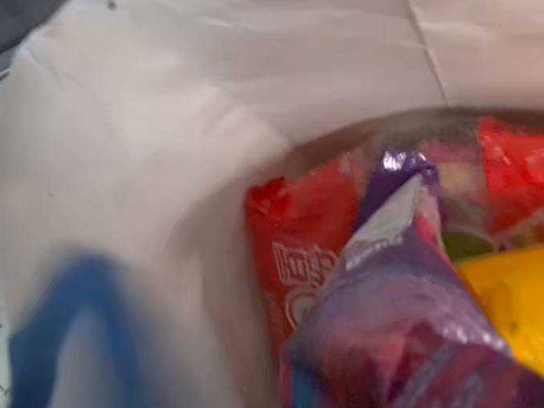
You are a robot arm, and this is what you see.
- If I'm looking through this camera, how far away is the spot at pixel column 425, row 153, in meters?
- 0.206 m
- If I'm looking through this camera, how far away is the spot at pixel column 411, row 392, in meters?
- 0.097 m
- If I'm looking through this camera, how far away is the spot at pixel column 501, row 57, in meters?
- 0.160 m
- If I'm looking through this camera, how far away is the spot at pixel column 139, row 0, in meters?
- 0.135 m
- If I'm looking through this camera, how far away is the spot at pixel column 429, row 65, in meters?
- 0.163 m
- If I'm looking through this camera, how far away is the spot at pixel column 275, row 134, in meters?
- 0.209 m
